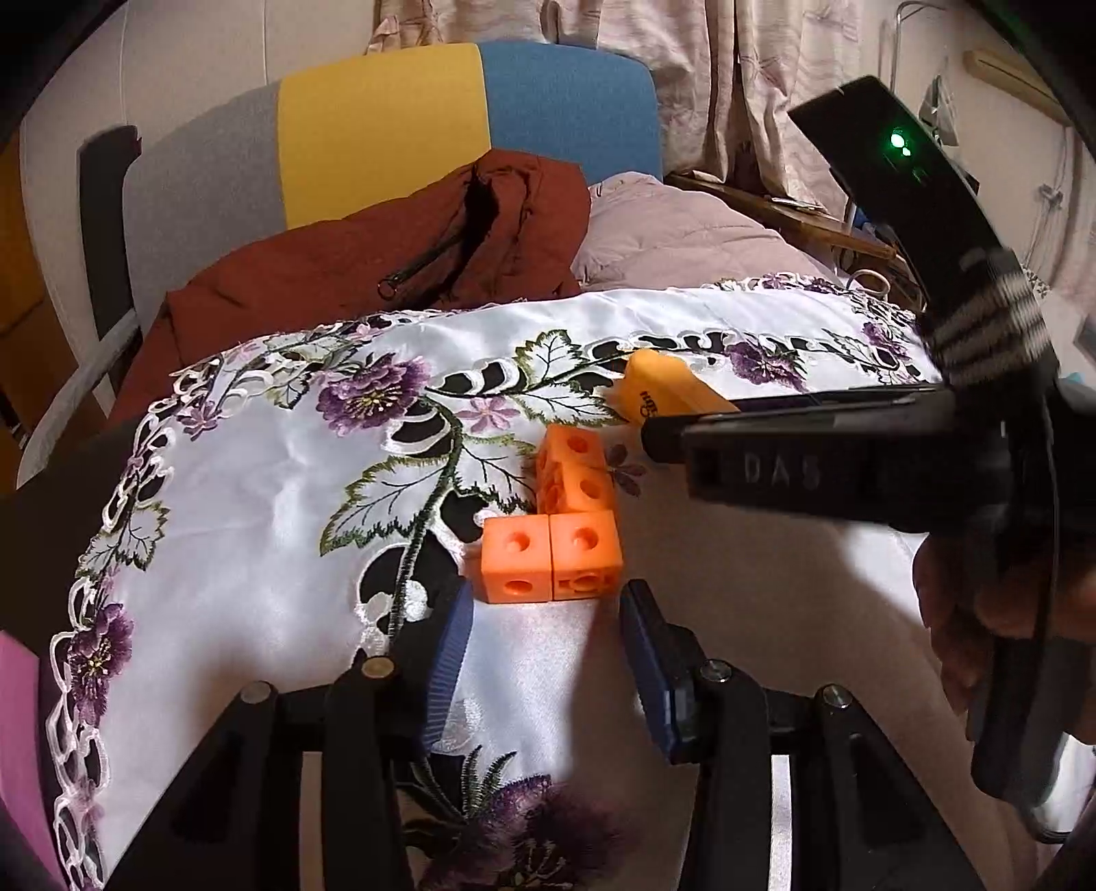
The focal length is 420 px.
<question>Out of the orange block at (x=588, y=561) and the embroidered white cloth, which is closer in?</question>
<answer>The orange block.</answer>
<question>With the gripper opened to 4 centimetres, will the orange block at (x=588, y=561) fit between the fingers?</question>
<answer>Yes.</answer>
